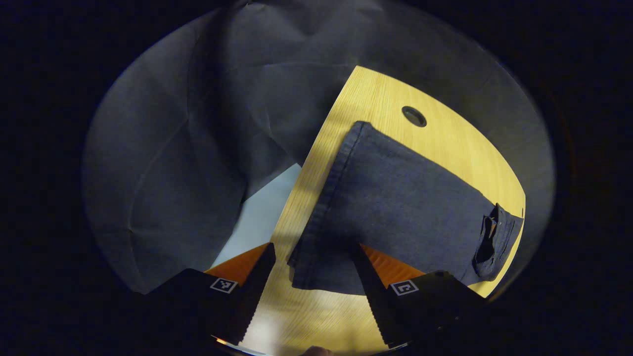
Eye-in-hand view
Estimate the true distance between the point at [372, 279] and the point at [387, 273]. In inches, please. Answer in JSON.
Answer:
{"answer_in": 0.5}
is the camera less than 9 inches away from the point at [367, 249]
Answer in JSON.
Answer:
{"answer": true}
Depth reading at the point at [369, 289]? In inches, please. Answer in JSON.
Answer:
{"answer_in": 3.2}
